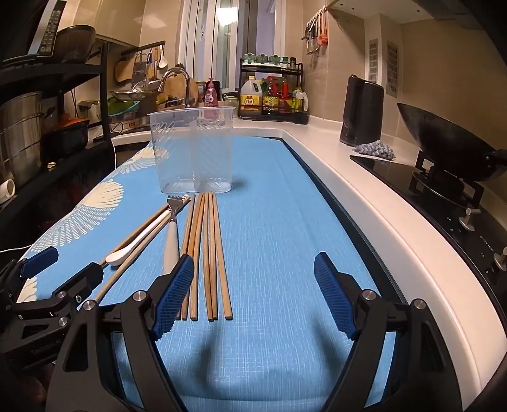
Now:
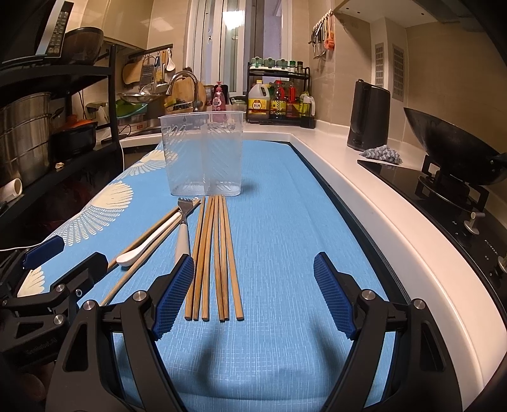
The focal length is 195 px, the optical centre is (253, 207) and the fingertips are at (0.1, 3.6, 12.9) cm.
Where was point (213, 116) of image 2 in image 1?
[204, 112]
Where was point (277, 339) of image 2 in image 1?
[267, 339]
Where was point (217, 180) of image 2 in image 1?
[207, 177]
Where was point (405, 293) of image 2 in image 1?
[399, 292]
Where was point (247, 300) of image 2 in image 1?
[236, 299]
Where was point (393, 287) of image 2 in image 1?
[387, 285]
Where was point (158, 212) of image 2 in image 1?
[147, 210]
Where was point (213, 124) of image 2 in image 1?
[203, 120]
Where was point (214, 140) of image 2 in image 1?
[203, 136]
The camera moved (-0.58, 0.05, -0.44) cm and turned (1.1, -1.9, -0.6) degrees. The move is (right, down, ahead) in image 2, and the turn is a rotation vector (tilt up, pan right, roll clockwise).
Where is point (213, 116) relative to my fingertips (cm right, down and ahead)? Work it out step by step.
Same point in image 1: (204, 112)
Lens distortion: too large to triangulate
Depth by eye ≈ 29.3 cm
Right of the camera ≈ -6.6 cm
Down from the camera ≈ -15.0 cm
Offset = (right, down, depth) − fingertips = (-6.6, -15.0, 29.3) − (0.1, 3.6, 12.9) = (-6.7, -18.6, 16.4) cm
Would closing now pinch that exact spot? no
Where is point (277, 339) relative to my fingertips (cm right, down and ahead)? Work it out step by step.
Same point in image 1: (267, 339)
Lens distortion: too large to triangulate
Depth by eye ≈ 13.6 cm
Right of the camera ≈ 2.1 cm
Down from the camera ≈ 11.1 cm
Offset = (right, down, depth) − fingertips = (2.1, 11.1, 13.6) − (0.1, 3.6, 12.9) = (2.0, 7.5, 0.7) cm
Would closing now pinch that exact spot? no
